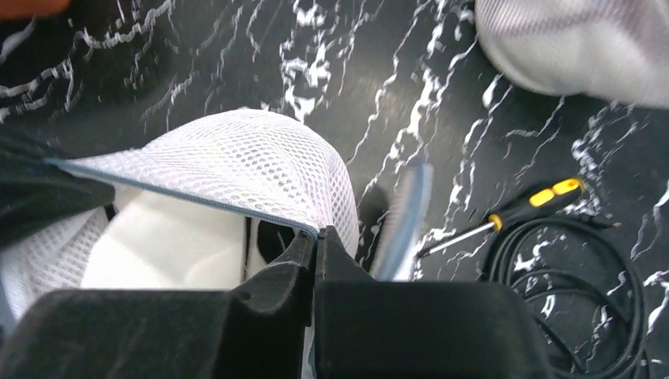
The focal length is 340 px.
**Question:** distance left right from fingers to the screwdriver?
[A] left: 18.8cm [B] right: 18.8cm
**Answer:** [B] right: 18.8cm

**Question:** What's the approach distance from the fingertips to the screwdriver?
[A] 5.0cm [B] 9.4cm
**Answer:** [B] 9.4cm

